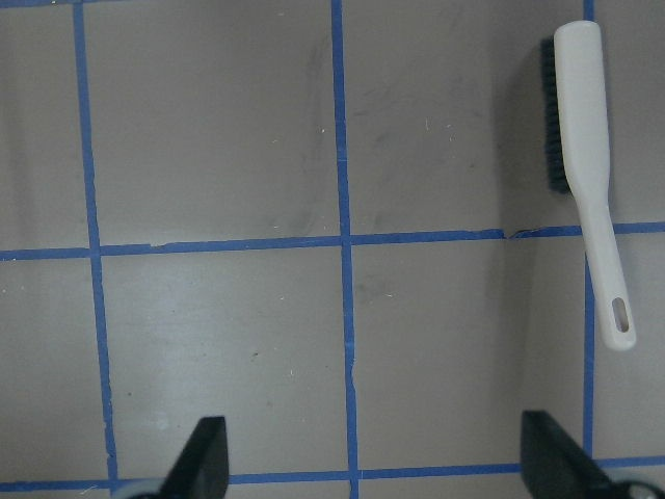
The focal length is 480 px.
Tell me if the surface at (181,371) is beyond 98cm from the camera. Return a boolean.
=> False
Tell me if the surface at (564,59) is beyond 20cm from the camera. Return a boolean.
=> True
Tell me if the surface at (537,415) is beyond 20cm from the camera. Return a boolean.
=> False
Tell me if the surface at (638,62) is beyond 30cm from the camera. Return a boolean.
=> True
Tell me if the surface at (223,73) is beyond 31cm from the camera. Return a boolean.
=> True
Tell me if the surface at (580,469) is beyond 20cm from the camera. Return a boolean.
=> False
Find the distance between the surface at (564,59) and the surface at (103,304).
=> Roughly 48.0cm
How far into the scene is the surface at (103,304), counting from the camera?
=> Roughly 47.6cm
